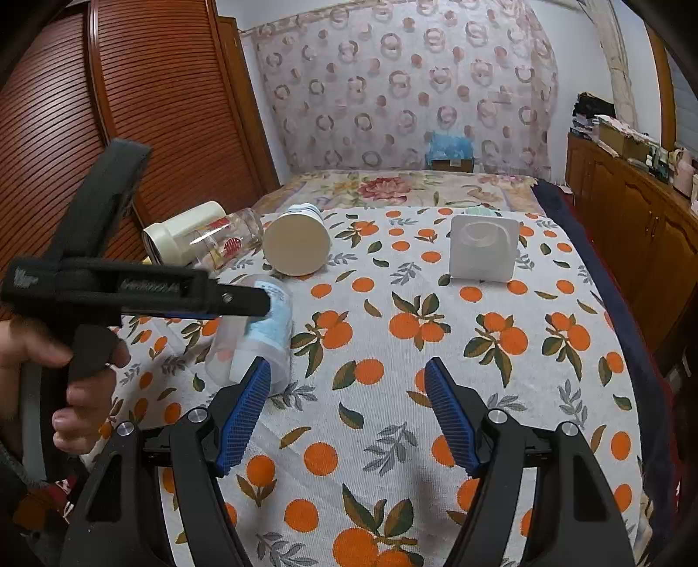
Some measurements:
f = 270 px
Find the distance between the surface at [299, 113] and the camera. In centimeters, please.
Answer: It's 186.2 centimeters away.
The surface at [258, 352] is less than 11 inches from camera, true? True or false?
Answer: true
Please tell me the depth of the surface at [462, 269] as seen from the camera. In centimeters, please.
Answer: That's 23.3 centimeters.
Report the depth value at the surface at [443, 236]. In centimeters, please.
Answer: The depth is 29.9 centimeters.
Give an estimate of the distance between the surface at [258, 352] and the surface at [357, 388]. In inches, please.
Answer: They're about 2.8 inches apart.
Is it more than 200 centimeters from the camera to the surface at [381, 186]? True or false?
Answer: false
